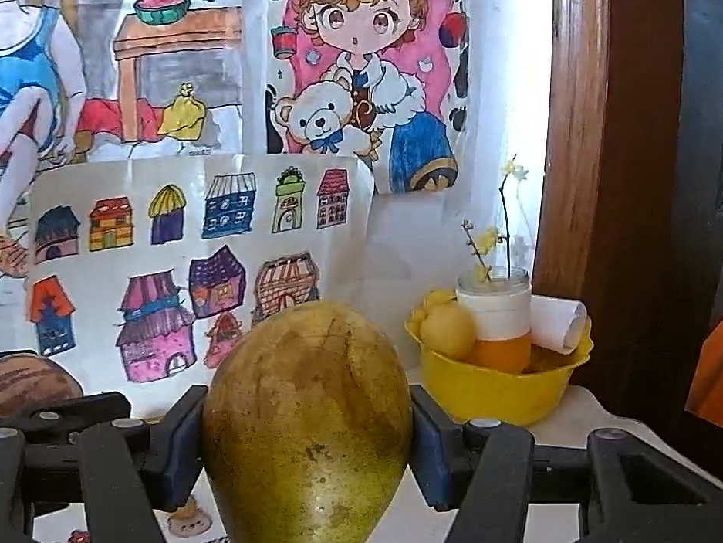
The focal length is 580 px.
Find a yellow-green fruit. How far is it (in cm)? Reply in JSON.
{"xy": [306, 419], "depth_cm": 10.8}
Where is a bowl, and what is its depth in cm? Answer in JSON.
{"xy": [165, 8], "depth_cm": 46.1}
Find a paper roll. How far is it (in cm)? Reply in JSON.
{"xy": [559, 321], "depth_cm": 59.4}
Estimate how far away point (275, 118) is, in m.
0.55
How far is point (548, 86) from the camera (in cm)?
62.8
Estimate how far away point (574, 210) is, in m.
0.63
